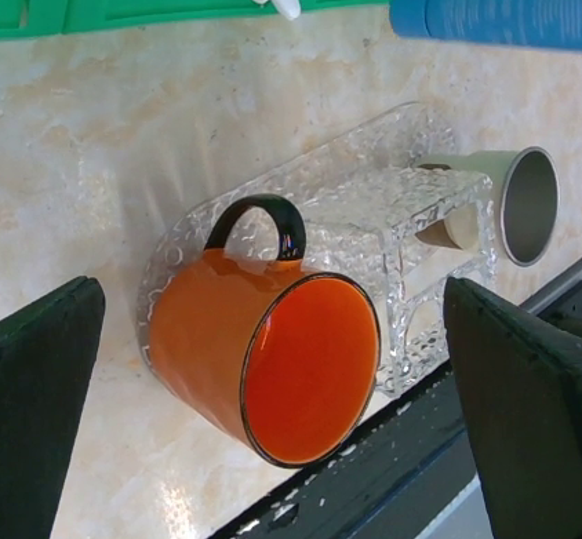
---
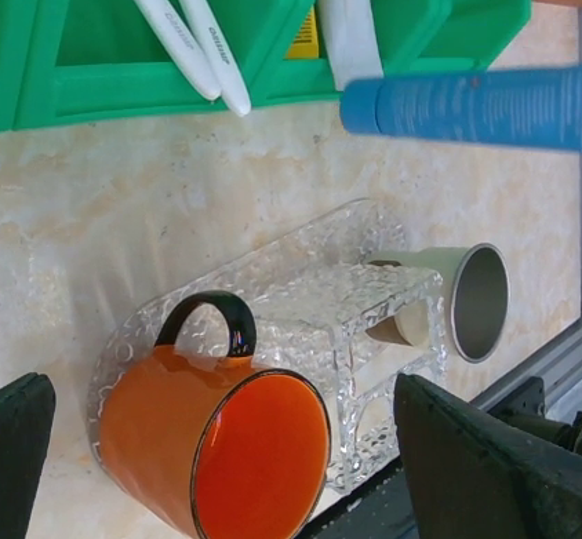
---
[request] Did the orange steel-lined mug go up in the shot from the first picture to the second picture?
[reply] no
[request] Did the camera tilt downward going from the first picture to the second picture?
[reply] no
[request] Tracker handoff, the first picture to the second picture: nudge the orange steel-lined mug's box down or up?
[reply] down
